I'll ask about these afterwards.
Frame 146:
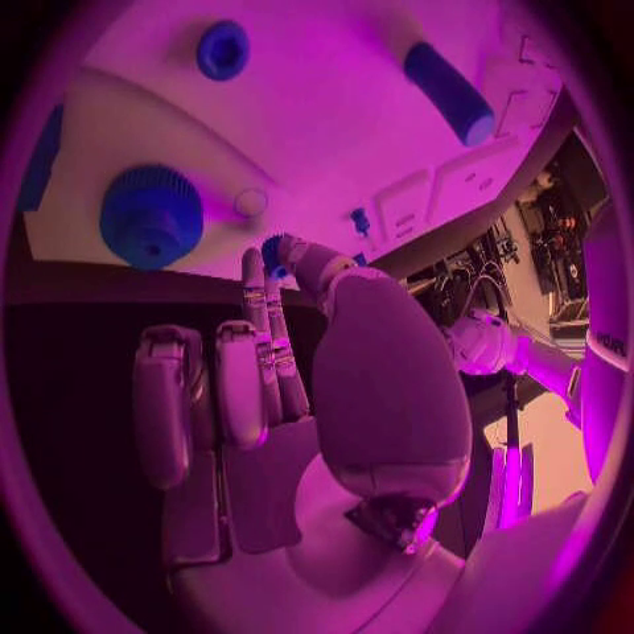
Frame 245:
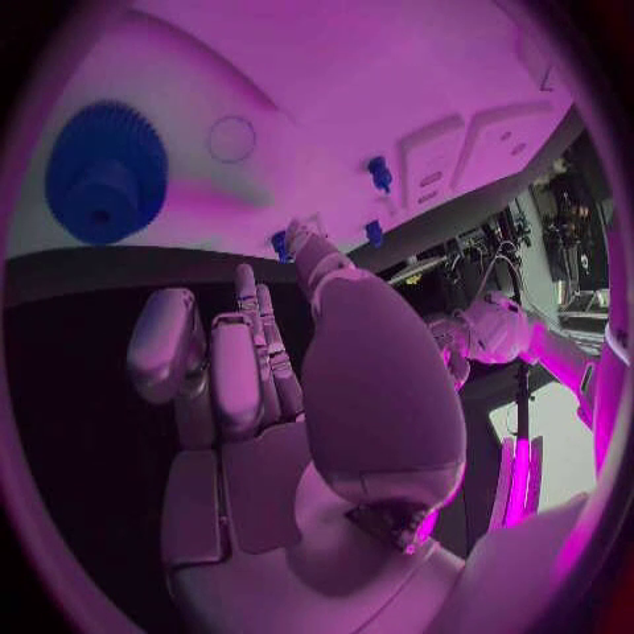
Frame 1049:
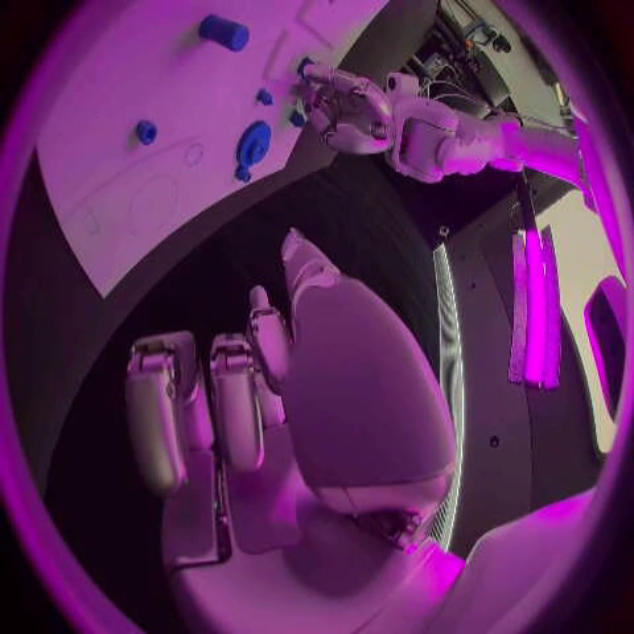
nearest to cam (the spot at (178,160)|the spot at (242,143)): the spot at (178,160)
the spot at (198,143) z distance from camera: 5in
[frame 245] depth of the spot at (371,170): 5in
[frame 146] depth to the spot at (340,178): 4in
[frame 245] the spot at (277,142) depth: 3in
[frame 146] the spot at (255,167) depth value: 3in
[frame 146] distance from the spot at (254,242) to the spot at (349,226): 4in
